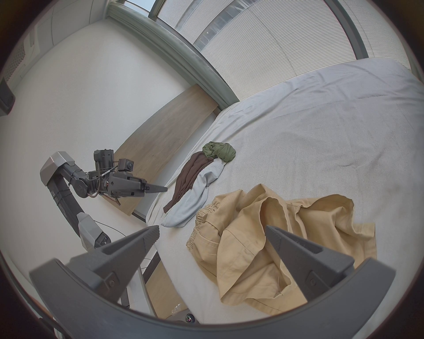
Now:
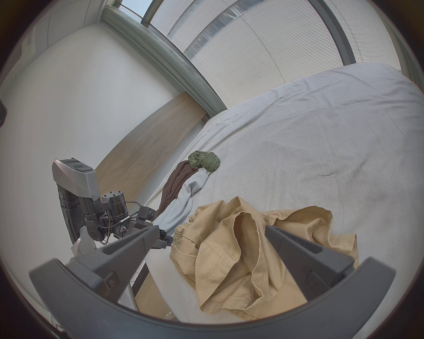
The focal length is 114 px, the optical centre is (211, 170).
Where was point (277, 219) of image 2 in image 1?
[301, 207]
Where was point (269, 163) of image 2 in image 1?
[288, 153]
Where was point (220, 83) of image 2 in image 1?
[232, 74]
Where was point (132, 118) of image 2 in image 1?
[144, 110]
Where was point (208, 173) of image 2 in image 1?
[223, 164]
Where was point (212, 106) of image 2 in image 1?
[224, 98]
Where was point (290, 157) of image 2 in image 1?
[309, 147]
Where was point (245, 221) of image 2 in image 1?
[270, 208]
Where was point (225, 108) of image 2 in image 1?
[237, 100]
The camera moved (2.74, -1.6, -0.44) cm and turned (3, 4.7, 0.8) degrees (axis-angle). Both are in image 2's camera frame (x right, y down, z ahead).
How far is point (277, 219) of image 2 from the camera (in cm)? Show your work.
Match in image 1: (301, 207)
Lens distortion: too large to triangulate
Depth by eye ≈ 18.0 cm
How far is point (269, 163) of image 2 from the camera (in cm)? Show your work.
Match in image 1: (288, 153)
Lens distortion: too large to triangulate
Depth by eye ≈ 33.2 cm
